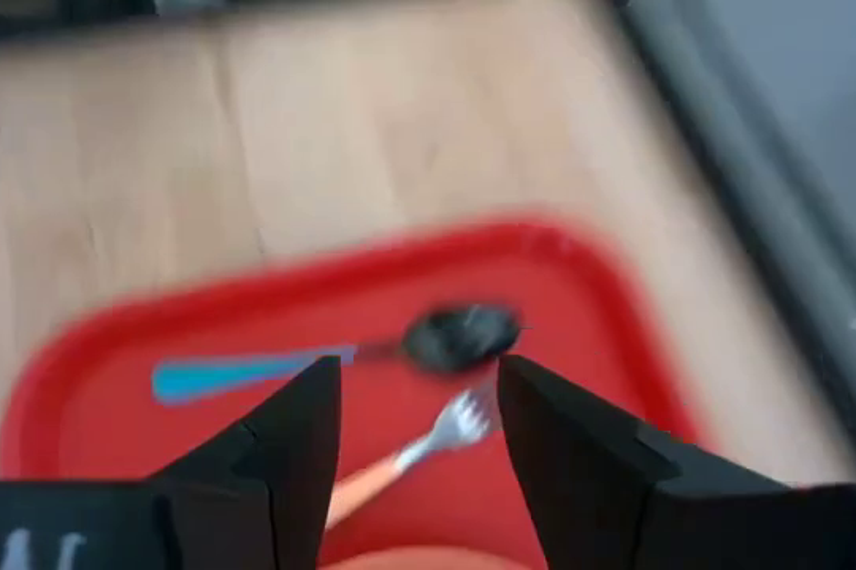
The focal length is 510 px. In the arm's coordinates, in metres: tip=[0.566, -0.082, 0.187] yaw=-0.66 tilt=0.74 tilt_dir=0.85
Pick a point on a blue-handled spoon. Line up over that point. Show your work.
Blue-handled spoon: at (275, 369)
Where the gripper would land: (366, 445)
Error right in the picture ≈ -0.053 m
Error up in the picture ≈ 0.040 m
Picture right, in the arm's axes = (cos(yaw), sin(yaw)) = (cos(-0.66), sin(-0.66)) = (0.790, -0.613)
Picture up, in the arm's axes = (-sin(yaw), cos(yaw)) = (0.613, 0.790)
Move = error right * picture right + error up * picture up = -0.053 * (0.790, -0.613) + 0.040 * (0.613, 0.790) = (-0.017, 0.064) m
Target = tip + move = (0.566, -0.082) + (-0.017, 0.064) = (0.549, -0.018) m
Length of the move = sqrt((-0.017)^2 + 0.064^2) = 0.066 m
Lined up before the move (within 0.02 m)? 0.066 >= 0.02, so no
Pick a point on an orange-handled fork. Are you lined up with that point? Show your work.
Orange-handled fork: at (412, 448)
Where the gripper would land: (366, 445)
Error right in the picture ≈ 0.025 m
Error up in the picture ≈ -0.002 m
Picture right, in the arm's axes = (cos(yaw), sin(yaw)) = (cos(-0.66), sin(-0.66)) = (0.790, -0.613)
Picture up, in the arm's axes = (-sin(yaw), cos(yaw)) = (0.613, 0.790)
Move = error right * picture right + error up * picture up = 0.025 * (0.790, -0.613) + (-0.002) * (0.613, 0.790) = (0.019, -0.017) m
Target = tip + move = (0.566, -0.082) + (0.019, -0.017) = (0.585, -0.099) m
Length of the move = sqrt(0.019^2 + (-0.017)^2) = 0.025 m
Lined up (within 0.02 m)? 0.025 >= 0.02, so no
